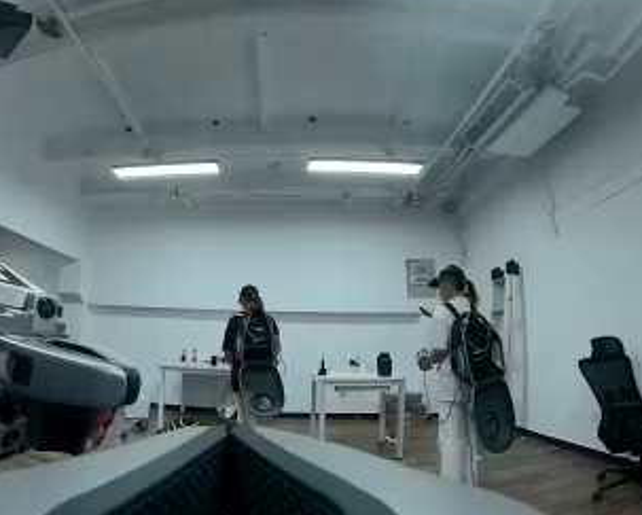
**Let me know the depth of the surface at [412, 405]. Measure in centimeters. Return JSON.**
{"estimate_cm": 410.4}

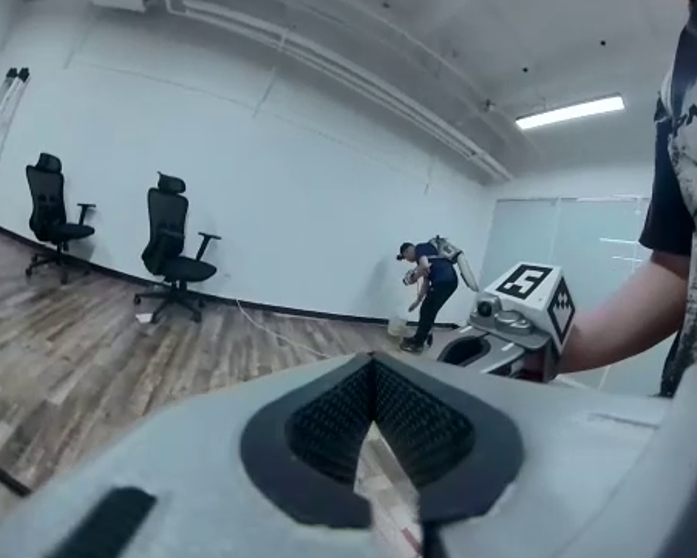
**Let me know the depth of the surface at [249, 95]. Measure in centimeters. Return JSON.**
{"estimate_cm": 201.3}

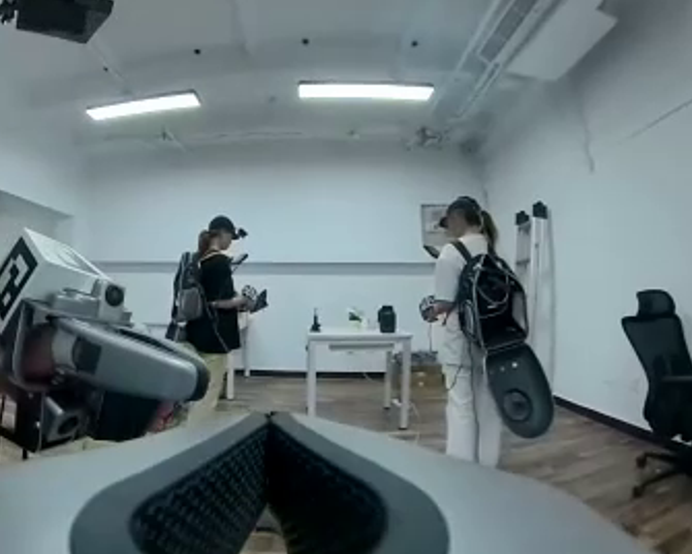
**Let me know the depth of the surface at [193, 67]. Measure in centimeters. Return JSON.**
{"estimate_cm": 257.3}

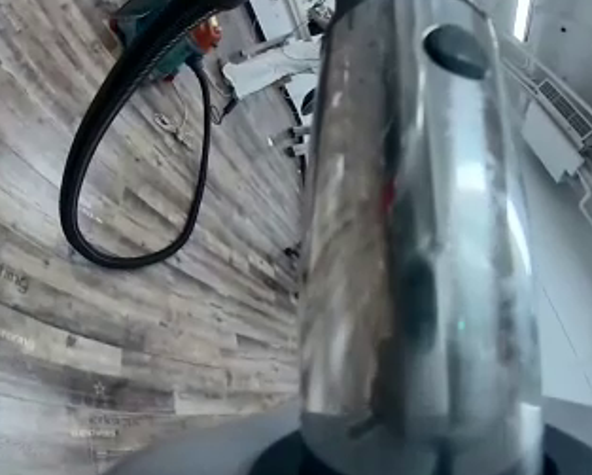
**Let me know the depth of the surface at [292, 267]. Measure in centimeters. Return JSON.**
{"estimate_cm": 263.6}

